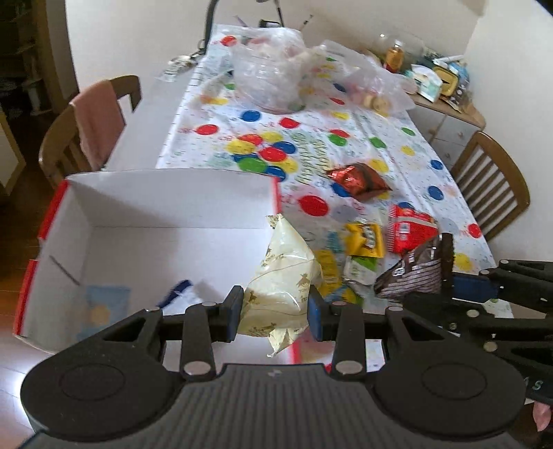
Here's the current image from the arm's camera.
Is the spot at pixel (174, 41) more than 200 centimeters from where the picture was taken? No
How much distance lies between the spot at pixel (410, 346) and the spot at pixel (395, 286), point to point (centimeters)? My estimate is 10.6 centimeters.
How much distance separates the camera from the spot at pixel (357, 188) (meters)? Estimated at 0.405 meters.
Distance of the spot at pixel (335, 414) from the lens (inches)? I'd say 1.7 inches.
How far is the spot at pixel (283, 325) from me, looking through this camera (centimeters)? Looks like 13.8 centimeters.
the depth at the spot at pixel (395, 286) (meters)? It's about 0.160 meters away.
